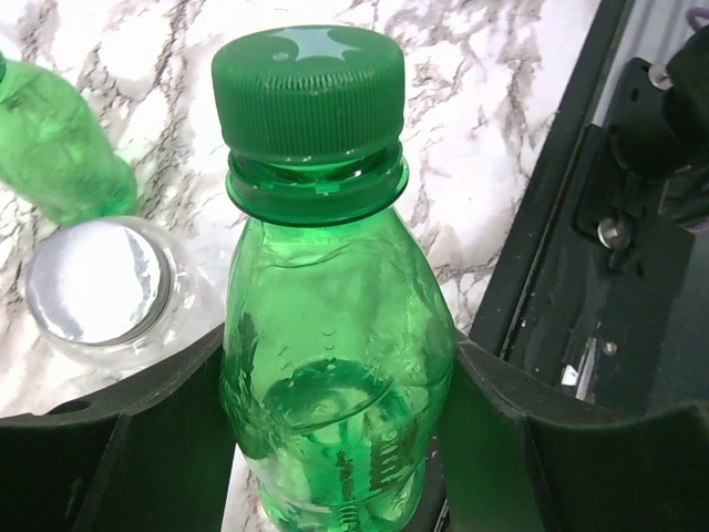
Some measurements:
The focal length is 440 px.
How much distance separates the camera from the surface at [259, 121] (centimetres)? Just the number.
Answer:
6.1
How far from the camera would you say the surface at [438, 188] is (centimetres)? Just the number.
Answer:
35.6
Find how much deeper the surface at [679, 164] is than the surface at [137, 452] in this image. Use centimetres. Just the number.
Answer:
27.7
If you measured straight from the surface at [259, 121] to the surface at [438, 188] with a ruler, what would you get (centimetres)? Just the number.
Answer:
30.9
